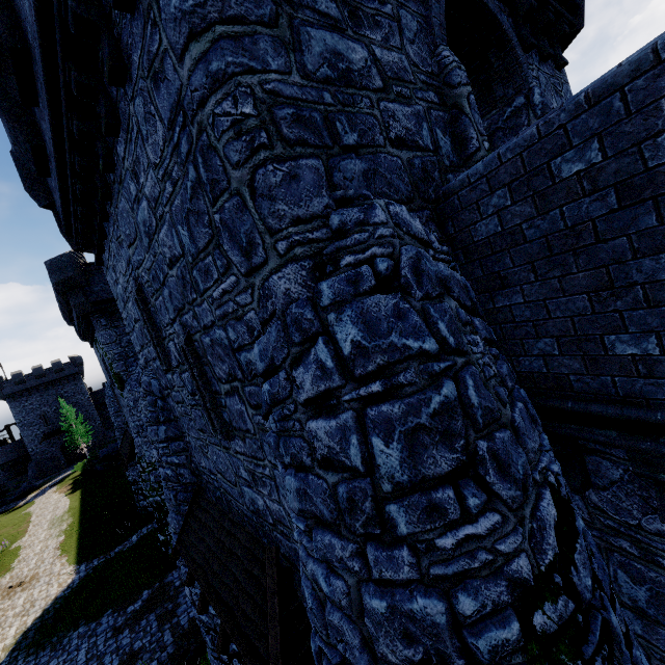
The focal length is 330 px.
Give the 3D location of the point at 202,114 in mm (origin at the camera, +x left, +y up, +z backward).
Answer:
(1179, 1968, -3006)

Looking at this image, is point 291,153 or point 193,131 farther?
point 193,131

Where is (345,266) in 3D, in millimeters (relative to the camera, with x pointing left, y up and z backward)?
(-107, 546, -2752)

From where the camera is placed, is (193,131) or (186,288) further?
(186,288)

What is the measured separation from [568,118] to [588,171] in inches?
16.6

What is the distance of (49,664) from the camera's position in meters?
13.3

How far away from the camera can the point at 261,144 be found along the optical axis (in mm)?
2713

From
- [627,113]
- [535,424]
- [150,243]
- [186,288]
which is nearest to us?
[627,113]

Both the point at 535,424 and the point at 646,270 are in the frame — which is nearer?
the point at 646,270

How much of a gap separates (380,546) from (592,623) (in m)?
1.85

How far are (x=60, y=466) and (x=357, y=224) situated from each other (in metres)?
72.0

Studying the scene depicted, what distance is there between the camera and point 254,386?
13.4 ft

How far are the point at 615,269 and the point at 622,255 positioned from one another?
0.39ft

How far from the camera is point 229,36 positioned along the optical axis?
2670mm

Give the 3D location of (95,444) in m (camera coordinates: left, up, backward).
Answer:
(41.21, -19.39, -57.72)

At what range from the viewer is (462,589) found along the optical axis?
7.60ft

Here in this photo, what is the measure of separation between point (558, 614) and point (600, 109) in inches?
143

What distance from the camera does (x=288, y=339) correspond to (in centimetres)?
294

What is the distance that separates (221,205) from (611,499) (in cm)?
530

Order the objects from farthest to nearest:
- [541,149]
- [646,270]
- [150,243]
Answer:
[150,243], [541,149], [646,270]

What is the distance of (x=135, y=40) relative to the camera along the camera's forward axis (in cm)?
354

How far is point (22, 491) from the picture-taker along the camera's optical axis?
143ft

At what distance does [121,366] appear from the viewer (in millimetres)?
18625
